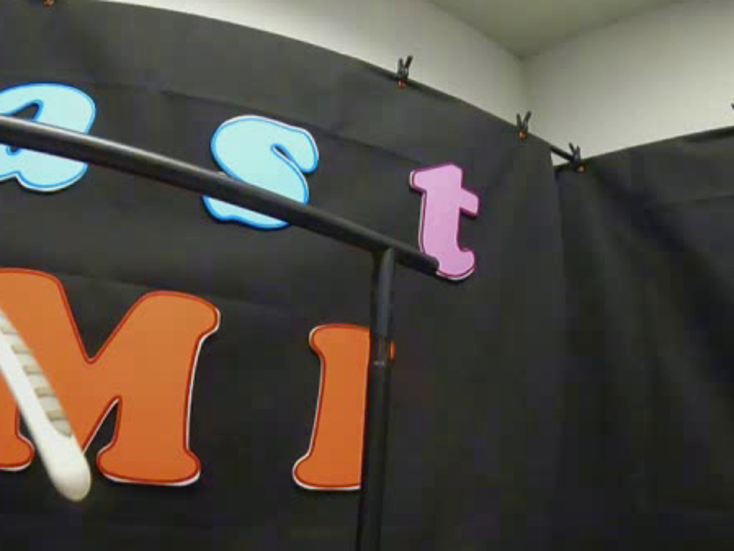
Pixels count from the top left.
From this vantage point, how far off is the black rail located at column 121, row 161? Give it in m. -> Roughly 0.278 meters from the viewpoint.
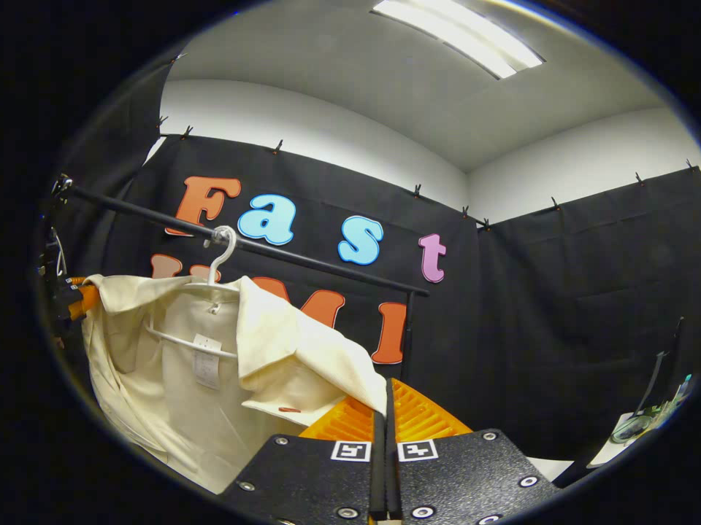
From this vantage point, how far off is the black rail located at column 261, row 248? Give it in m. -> Roughly 0.343 meters from the viewpoint.
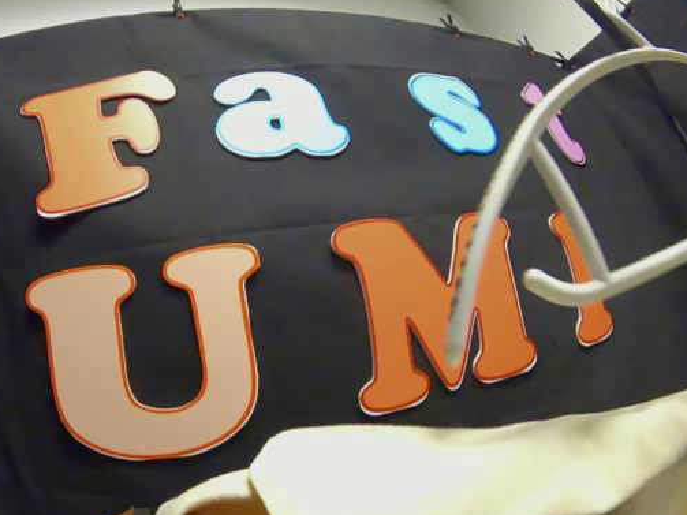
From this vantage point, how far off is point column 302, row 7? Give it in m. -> Roughly 0.903 meters from the viewpoint.
